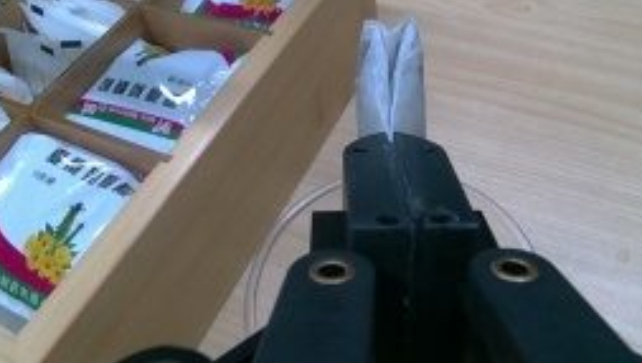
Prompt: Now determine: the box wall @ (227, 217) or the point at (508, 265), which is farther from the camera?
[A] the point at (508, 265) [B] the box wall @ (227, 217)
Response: B

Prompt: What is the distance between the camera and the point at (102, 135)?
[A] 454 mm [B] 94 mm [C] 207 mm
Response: C

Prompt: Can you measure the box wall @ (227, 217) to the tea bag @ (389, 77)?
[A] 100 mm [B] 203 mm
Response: A

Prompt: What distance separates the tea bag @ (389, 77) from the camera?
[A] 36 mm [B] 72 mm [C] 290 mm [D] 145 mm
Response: D

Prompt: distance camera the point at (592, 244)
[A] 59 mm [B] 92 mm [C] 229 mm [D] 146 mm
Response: C

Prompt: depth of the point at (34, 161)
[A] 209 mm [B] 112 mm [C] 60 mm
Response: A

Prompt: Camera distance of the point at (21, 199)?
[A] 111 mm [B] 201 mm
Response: B

